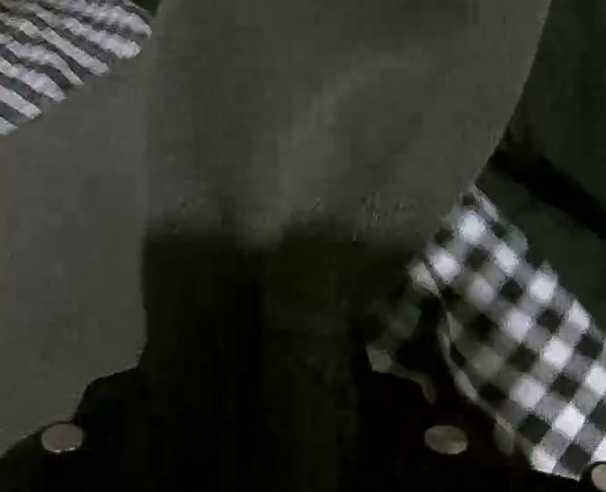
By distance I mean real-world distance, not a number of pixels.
distance between the spot at pixel 562,161 and the spot at pixel 565,217: 1.7 centimeters
lens-to-spot at pixel 528,258 distance: 15.4 centimeters
measured depth of the spot at pixel 490,389: 13.7 centimeters
the spot at pixel 568,220 z-depth: 15.5 centimeters
3D dist the spot at pixel 24,213 to the spot at pixel 528,258: 16.3 centimeters
